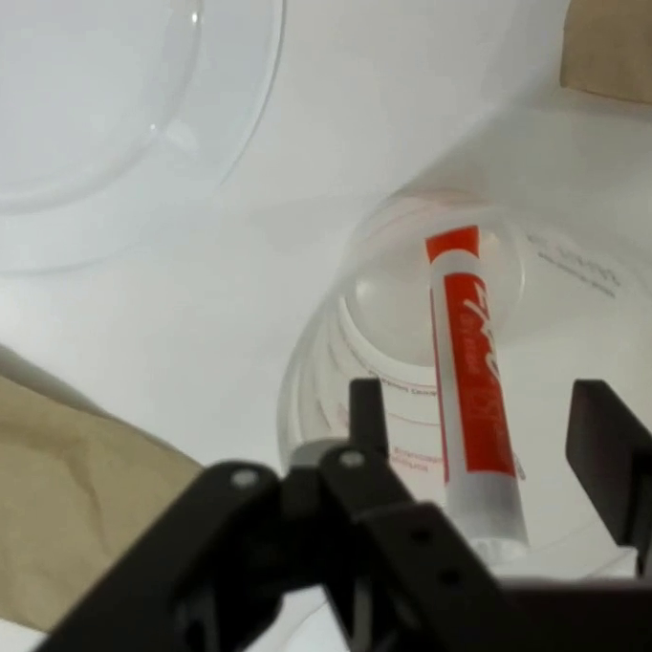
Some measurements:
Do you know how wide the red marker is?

about 0.7 inches

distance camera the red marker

about 7.5 inches

